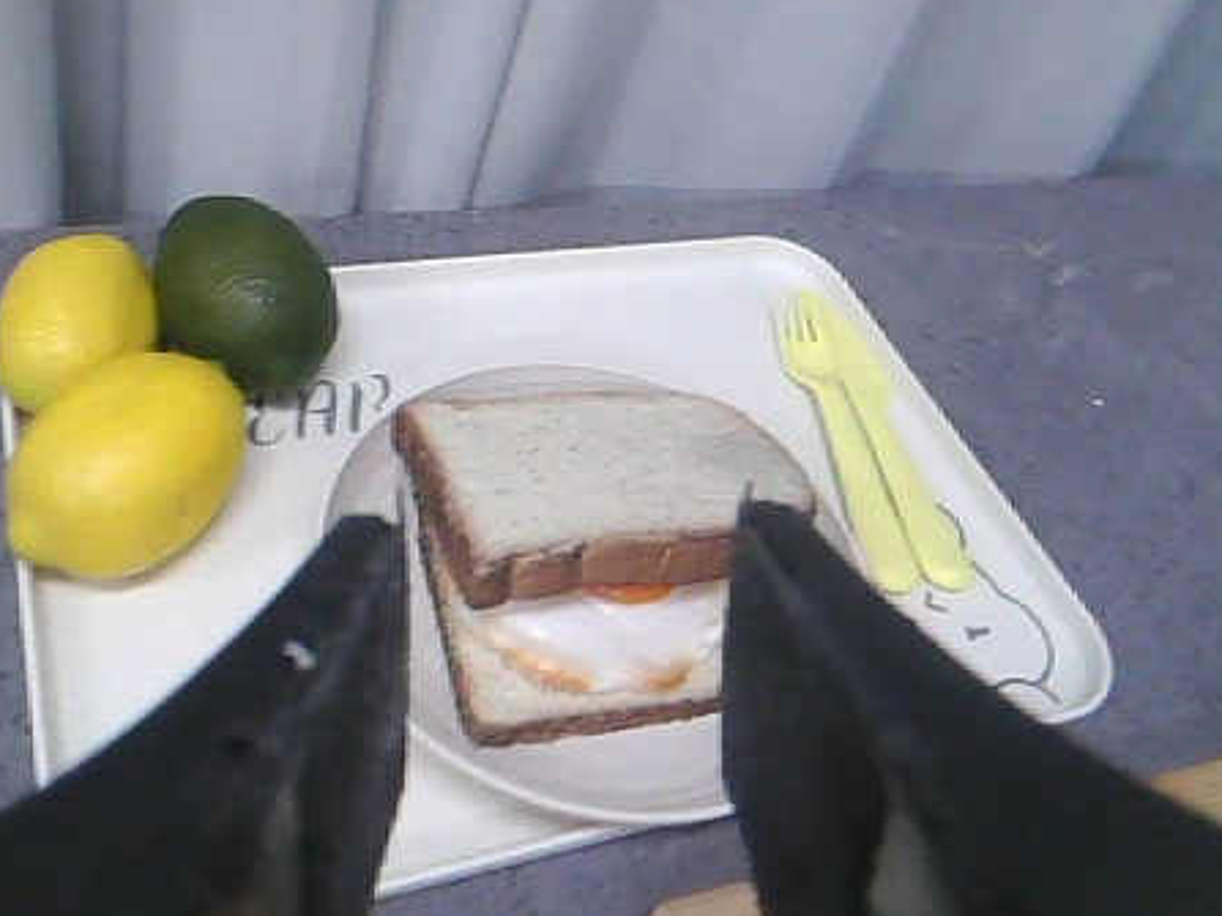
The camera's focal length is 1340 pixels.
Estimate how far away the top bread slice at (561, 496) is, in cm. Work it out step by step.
True span ~ 14.3 cm
Opposite edges: (420, 505), (807, 483)
Span in pixels = sqrt((807 - 420)**2 + (505 - 483)**2) = 388 px
Distance from the camera = focal length * true span / span in pixels = 1340 * 14.3 / 388 = 49.4 cm
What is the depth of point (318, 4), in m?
0.546
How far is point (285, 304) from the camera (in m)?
0.495
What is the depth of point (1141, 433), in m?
0.624
